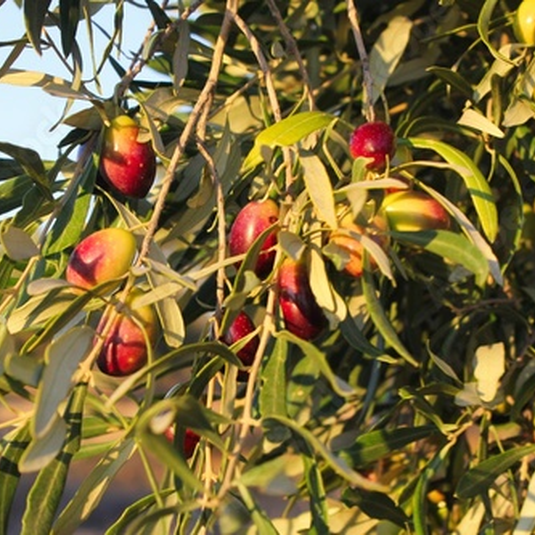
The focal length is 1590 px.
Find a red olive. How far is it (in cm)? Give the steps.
Pixel: (127, 159)
Edge pixels: (118, 116), (137, 198)
Size in the image = sqrt((137 - 118)^2 + (198 - 116)^2) = 84 px
Actual size ≈ 2.7 cm
Depth = focal length * actual size / size in the image = 1590 * 2.7 / 84 = 51.1 cm
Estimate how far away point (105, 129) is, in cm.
51.5
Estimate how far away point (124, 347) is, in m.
0.460
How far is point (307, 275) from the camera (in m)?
0.478
